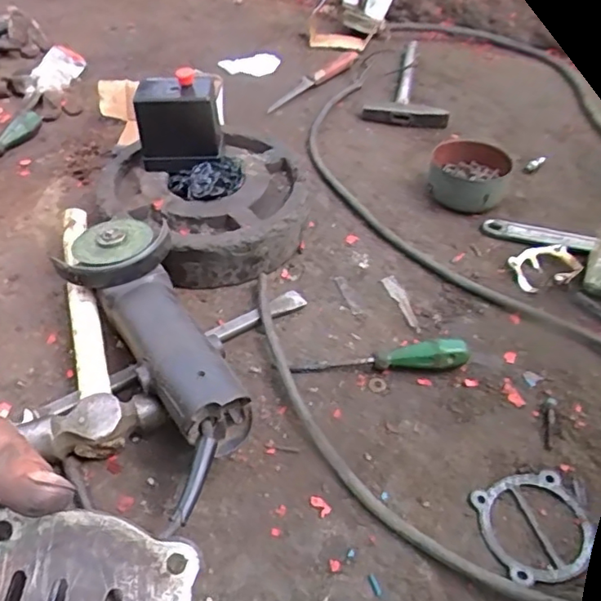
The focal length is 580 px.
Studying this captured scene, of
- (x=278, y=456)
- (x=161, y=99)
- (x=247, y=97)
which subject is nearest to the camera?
(x=278, y=456)

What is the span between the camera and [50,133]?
34.41 inches

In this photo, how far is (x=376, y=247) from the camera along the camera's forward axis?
0.71m

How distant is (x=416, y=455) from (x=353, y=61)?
0.71 m

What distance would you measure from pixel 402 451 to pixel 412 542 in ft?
0.27

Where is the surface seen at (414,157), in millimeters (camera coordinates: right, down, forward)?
(162, -204, 826)

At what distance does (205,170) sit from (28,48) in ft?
2.20

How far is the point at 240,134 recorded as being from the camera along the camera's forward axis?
2.498 ft

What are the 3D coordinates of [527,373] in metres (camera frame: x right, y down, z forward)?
(0.224, 0.072, 0.573)

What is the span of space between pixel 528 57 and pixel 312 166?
82.3 cm

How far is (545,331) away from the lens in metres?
0.61

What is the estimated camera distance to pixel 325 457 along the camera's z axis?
498 millimetres

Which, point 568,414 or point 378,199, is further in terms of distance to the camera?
point 378,199

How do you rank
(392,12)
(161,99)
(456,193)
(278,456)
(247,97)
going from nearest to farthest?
(278,456) < (161,99) < (456,193) < (247,97) < (392,12)

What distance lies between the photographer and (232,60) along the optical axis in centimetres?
102.8

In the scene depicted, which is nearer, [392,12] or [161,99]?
[161,99]

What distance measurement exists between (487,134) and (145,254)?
604mm

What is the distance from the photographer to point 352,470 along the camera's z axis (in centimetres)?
49.2

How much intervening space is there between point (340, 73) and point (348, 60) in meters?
0.03

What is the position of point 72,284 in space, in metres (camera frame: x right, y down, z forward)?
(-0.222, -0.015, 0.564)

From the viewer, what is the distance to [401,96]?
0.99 meters

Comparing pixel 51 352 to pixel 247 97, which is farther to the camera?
pixel 247 97

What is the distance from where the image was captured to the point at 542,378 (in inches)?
22.42
